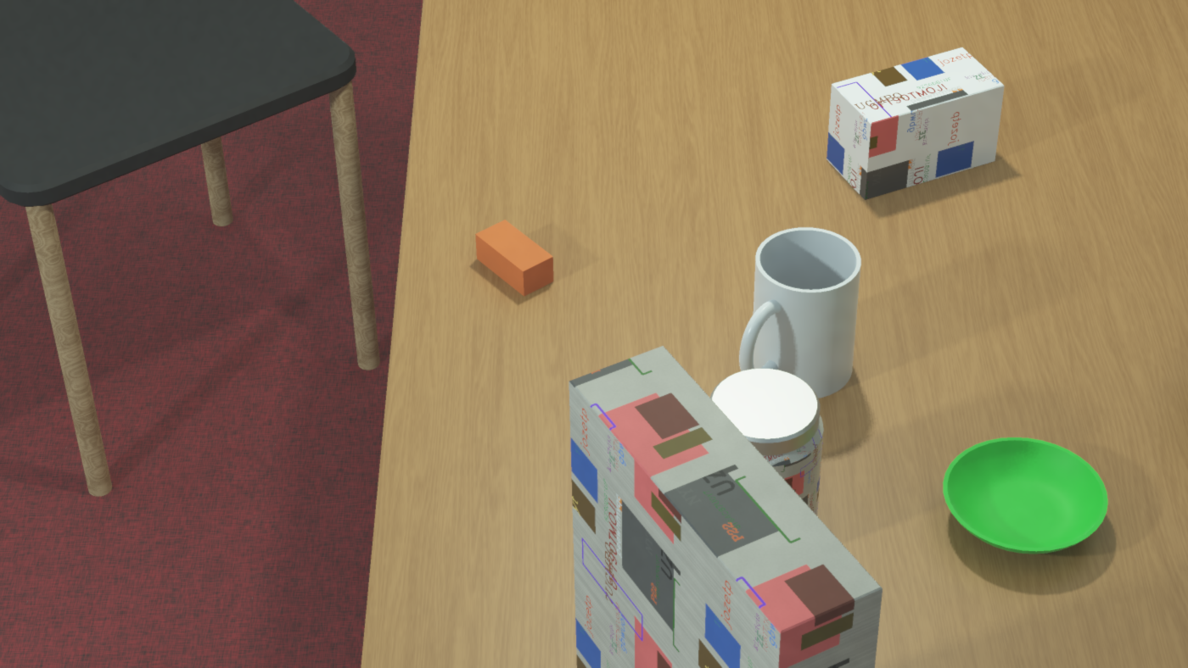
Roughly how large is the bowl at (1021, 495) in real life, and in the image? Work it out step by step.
Actual size ≈ 11.0 cm
Edge pixels: (943, 482), (1107, 509)
Size in pixels = √((1107 − 943)² + (509 − 482)²) = 166 px
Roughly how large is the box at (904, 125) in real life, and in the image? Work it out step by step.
Actual size ≈ 14.5 cm
Edge pixels: (828, 147), (1002, 97)
Size in pixels = √((1002 − 828)² + (147 − 97)²) = 181 px
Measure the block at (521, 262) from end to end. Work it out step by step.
Actual size ≈ 6.7 cm
Edge pixels: (482, 231), (547, 283)
Size in pixels = √((547 − 482)² + (283 − 231)²) = 83 px
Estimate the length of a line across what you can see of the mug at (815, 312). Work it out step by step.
Actual size ≈ 7.3 cm
Edge pixels: (754, 302), (856, 319)
Size in pixels = √((856 − 754)² + (319 − 302)²) = 103 px
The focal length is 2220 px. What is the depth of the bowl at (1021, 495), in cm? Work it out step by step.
Depth = focal length × actual size ÷ size in pixels = 2220 × 11.0 ÷ 166 = 147.1 cm
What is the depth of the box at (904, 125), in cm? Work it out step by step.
Depth = focal length × actual size ÷ size in pixels = 2220 × 14.5 ÷ 181 = 177.8 cm
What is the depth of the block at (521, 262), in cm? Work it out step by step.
Depth = focal length × actual size ÷ size in pixels = 2220 × 6.7 ÷ 83 = 179.2 cm
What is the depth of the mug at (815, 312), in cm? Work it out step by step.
Depth = focal length × actual size ÷ size in pixels = 2220 × 7.3 ÷ 103 = 157.3 cm
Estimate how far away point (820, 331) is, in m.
1.565
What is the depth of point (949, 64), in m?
1.802
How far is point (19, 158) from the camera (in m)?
2.403
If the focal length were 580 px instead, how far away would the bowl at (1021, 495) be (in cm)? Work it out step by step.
Depth = focal length × actual size ÷ size in pixels = 580 × 11.0 ÷ 166 = 38.4 cm
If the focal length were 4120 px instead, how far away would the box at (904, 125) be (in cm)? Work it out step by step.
Depth = focal length × actual size ÷ size in pixels = 4120 × 14.5 ÷ 181 = 330.1 cm
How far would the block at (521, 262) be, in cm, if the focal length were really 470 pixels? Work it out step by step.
Depth = focal length × actual size ÷ size in pixels = 470 × 6.7 ÷ 83 = 37.9 cm
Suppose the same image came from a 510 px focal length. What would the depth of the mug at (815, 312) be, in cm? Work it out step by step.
Depth = focal length × actual size ÷ size in pixels = 510 × 7.3 ÷ 103 = 36.1 cm
